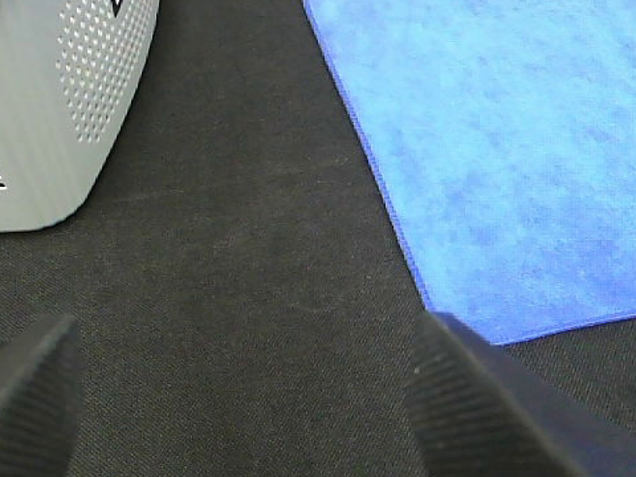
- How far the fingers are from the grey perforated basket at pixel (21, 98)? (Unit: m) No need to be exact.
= 0.30
